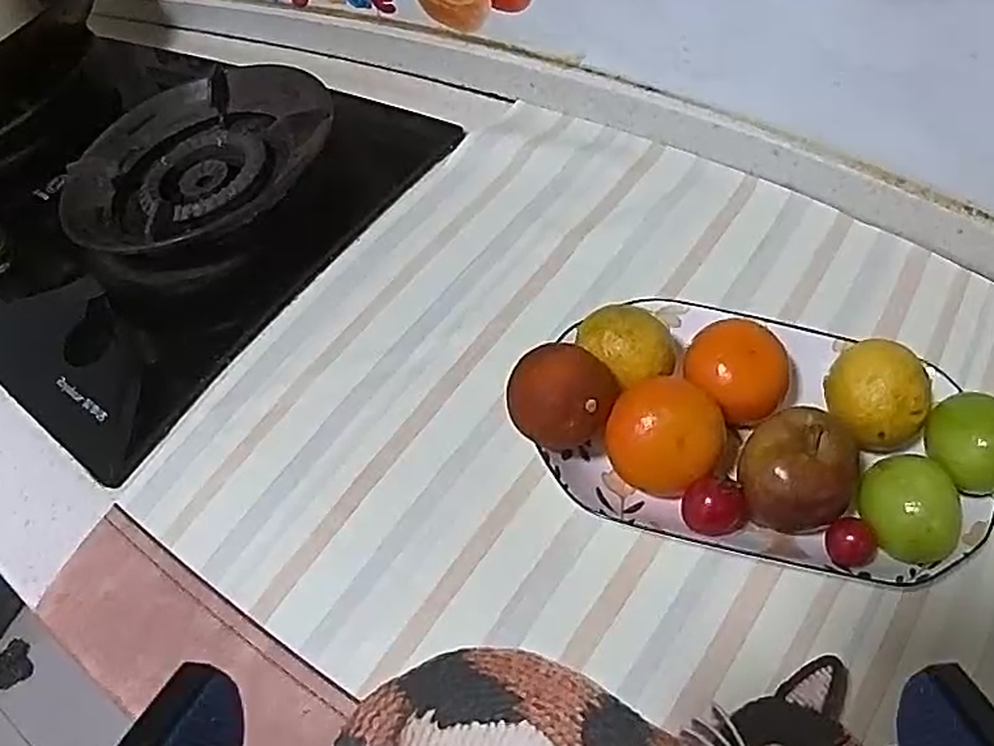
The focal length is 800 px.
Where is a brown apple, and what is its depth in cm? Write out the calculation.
Location: (796, 469)
Endpoints: (798, 406), (798, 531)
Size in the image = 531 − 406 = 125 px
True size ≈ 6.3 cm
Depth = focal length × true size ÷ size in the image = 800 × 6.3 ÷ 125 = 40.3 cm
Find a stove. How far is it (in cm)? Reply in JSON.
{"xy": [106, 239], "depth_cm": 54.7}
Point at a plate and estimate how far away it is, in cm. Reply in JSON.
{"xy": [585, 474], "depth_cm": 44.3}
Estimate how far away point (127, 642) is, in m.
0.411
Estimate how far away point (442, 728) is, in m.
0.385
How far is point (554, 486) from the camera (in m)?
0.457
